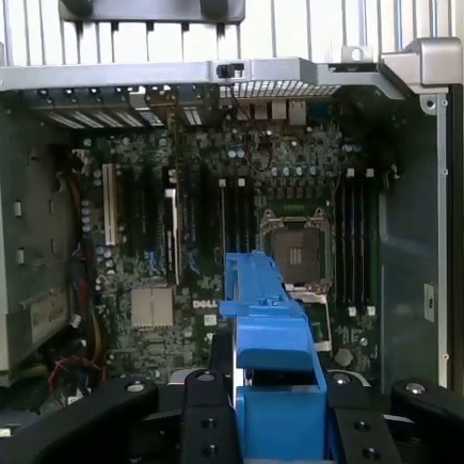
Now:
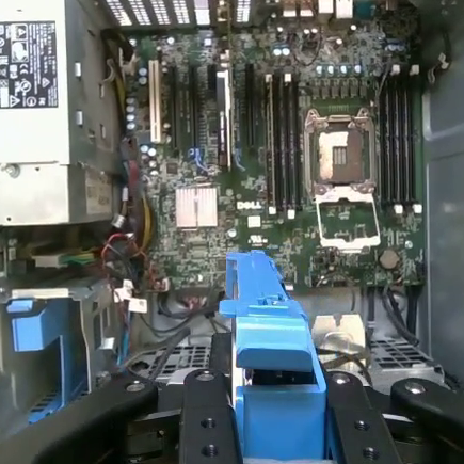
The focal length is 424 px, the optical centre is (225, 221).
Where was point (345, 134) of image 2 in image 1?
[300, 235]
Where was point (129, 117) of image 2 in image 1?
[84, 219]
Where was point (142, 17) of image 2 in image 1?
[94, 124]
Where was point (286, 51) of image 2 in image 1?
[241, 153]
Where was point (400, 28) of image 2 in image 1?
[358, 126]
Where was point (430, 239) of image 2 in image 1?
[384, 337]
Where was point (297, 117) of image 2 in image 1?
[252, 217]
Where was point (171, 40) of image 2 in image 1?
[126, 139]
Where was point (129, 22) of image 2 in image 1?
[82, 127]
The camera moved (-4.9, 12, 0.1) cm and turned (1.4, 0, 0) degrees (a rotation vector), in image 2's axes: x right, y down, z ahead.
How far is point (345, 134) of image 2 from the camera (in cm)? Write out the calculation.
Same point in image 1: (300, 235)
Lens distortion: small
Without the rotation = (300, 235) rotated by (-1.4, 0, 0) degrees = (300, 245)
Shift in y = 245 - 134 = 111 px
Pixels from centre = 245 - 221 = 24 px
Depth = (focal length * move down - pixels from centre * move ahead) / shift = (424 * 12 - 24 * 0.1) / 111 = (5088 - 2.4) / 111 = 5085.6 / 111 = 45.8 cm
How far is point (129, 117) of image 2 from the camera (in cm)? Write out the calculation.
Same point in image 1: (84, 219)
Lens distortion: small
Without the rotation = (84, 219) rotated by (-1.4, 0, 0) degrees = (84, 229)
Shift in y = 229 - 117 = 112 px
Pixels from centre = 229 - 221 = 8 px
Depth = (focal length * move down - pixels from centre * move ahead) / shift = (424 * 12 - 8 * 0.1) / 112 = (5088 - 0.8) / 112 = 5087.2 / 112 = 45.4 cm
